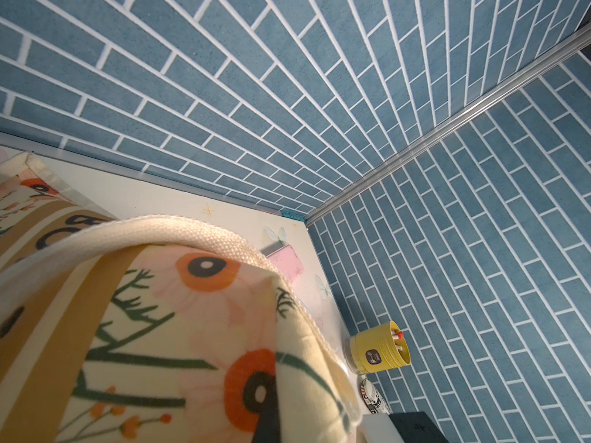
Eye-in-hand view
- farther item, the spot at pixel (445,355) vs the spot at pixel (310,413): The spot at pixel (445,355)
- true distance the spot at pixel (440,65) to the spot at pixel (19,161): 29.3 inches
- true distance the spot at pixel (378,284) to the spot at pixel (551,261): 17.0 inches
- the spot at pixel (378,284) depth estimate: 33.6 inches
- the spot at pixel (168,118) / the spot at pixel (445,355) distance: 35.8 inches
- the spot at pixel (19,161) camera distance: 12.1 inches
- the spot at pixel (168,118) z-depth: 16.2 inches
- distance from camera to the spot at pixel (440,65): 22.1 inches
